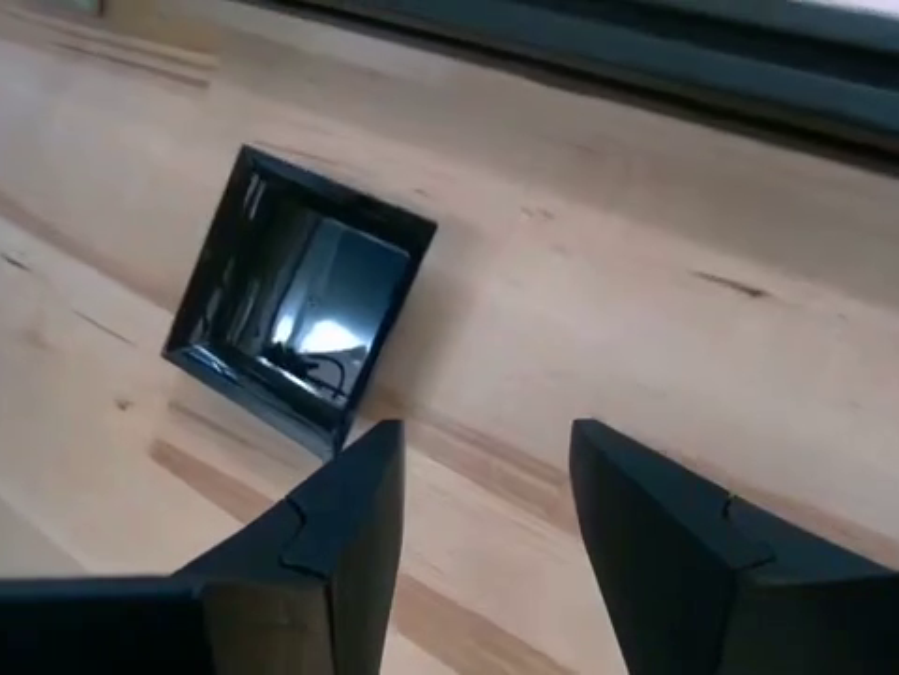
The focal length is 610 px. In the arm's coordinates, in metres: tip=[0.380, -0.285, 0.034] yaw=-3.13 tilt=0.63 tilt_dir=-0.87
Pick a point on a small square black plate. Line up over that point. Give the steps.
Small square black plate: at (311, 250)
Spot straight below the gripper: (549, 433)
Error right in the image: about -0.059 m
Error up in the image: about 0.047 m
Image right, in the arm's axes = (cos(yaw), sin(yaw)) = (cos(-3.13), sin(-3.13)) = (-1.000, -0.012)
Image up, in the arm's axes = (-sin(yaw), cos(yaw)) = (0.012, -1.000)
Move = error right * image right + error up * image up = -0.059 * (-1.000, -0.012) + 0.047 * (0.012, -1.000) = (0.060, -0.046) m
New position = tip + move = (0.380, -0.285) + (0.060, -0.046) = (0.440, -0.331) m
Length of the move = sqrt(0.060^2 + (-0.046)^2) = 0.076 m
Lined up already (within 0.02 m)? 0.076 >= 0.02, so no
